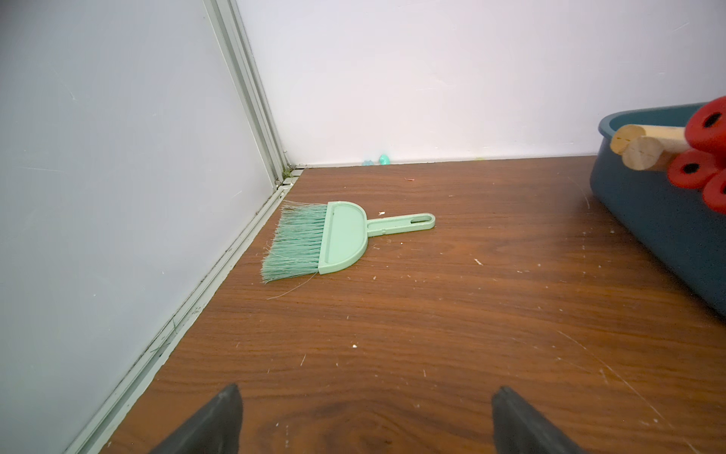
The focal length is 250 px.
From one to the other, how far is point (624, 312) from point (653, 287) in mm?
42

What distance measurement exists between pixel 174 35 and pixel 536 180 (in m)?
0.47

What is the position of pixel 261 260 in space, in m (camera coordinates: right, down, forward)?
(-0.119, 0.015, 0.297)

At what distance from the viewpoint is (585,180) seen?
33.2 cm

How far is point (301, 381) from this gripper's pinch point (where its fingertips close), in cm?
11.4

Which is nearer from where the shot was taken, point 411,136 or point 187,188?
point 187,188

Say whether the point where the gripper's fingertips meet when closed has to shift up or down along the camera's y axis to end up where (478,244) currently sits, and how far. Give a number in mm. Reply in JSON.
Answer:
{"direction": "up", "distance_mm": 52}

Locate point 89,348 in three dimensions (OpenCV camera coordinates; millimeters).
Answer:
(-234, 80, 217)

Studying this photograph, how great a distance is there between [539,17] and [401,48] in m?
0.17

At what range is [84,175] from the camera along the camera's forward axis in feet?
0.70

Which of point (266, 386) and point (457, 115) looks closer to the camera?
point (266, 386)

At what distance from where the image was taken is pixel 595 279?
221 mm

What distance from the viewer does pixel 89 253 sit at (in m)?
0.22

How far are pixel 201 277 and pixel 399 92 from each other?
1.221 feet

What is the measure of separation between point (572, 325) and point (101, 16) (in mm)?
459

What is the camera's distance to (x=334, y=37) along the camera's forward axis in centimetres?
36.5

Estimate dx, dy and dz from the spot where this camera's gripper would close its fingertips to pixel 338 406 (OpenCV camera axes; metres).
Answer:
(-0.017, 0.051, 0.079)

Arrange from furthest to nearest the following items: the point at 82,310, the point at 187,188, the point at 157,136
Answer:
the point at 187,188, the point at 157,136, the point at 82,310

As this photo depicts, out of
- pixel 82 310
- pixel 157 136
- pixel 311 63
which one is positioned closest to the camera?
pixel 82 310

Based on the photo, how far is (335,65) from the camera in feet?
1.27

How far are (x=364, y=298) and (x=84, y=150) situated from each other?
0.867 feet

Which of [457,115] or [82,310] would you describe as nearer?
[82,310]

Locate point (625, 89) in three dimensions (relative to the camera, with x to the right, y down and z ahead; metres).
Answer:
(0.347, -0.196, 0.337)

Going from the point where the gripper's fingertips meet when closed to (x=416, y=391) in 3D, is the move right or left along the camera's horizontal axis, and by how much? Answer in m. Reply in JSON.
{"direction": "right", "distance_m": 0.036}

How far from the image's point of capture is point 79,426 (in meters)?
0.20

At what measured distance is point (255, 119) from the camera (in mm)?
411

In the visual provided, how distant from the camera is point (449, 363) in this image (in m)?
0.18
